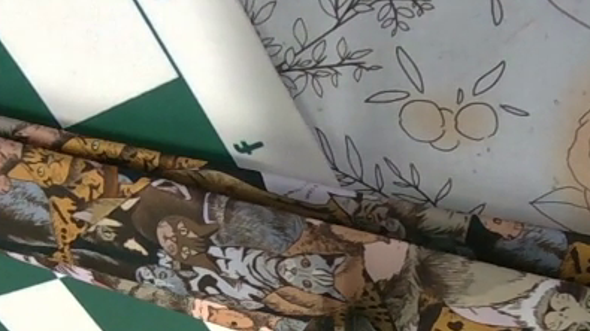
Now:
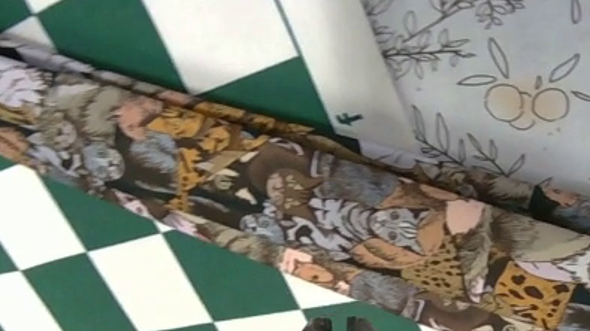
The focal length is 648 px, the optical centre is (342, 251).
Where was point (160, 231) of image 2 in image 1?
[57, 277]
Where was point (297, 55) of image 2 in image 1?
[177, 76]
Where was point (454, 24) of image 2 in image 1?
[353, 32]
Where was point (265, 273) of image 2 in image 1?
[179, 319]
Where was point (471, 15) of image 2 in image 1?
[372, 20]
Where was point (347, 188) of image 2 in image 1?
[247, 235]
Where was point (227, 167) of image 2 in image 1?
[108, 217]
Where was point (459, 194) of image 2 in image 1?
[381, 233]
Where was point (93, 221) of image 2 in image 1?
out of view
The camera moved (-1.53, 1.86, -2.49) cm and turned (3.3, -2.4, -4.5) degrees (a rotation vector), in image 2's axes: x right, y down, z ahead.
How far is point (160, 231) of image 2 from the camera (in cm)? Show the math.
Match in image 1: (57, 277)
Lens distortion: small
With the camera's turn undone = (57, 277) rotated by (-3.3, 2.4, 4.5) degrees = (85, 293)
Parallax in x = 85 - 160 = -75 px
Pixels from centre = 85 - 342 = -257 px
Depth = (focal length * move right - pixels from centre * move ahead) / parallax = (648 * (-1.53) - (-257) * (-2.49)) / (-75) = (-991.44 - 639.93) / (-75) = -1631.37 / (-75) = 21.8 cm
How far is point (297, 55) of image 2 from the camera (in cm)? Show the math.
Match in image 1: (177, 76)
Lens distortion: small
With the camera's turn undone = (177, 76) rotated by (-3.3, 2.4, 4.5) degrees = (220, 106)
Parallax in x = 220 - 297 = -77 px
Pixels from centre = 220 - 342 = -122 px
Depth = (focal length * move right - pixels from centre * move ahead) / parallax = (648 * (-1.53) - (-122) * (-2.49)) / (-77) = (-991.44 - 303.78) / (-77) = -1295.22 / (-77) = 16.8 cm
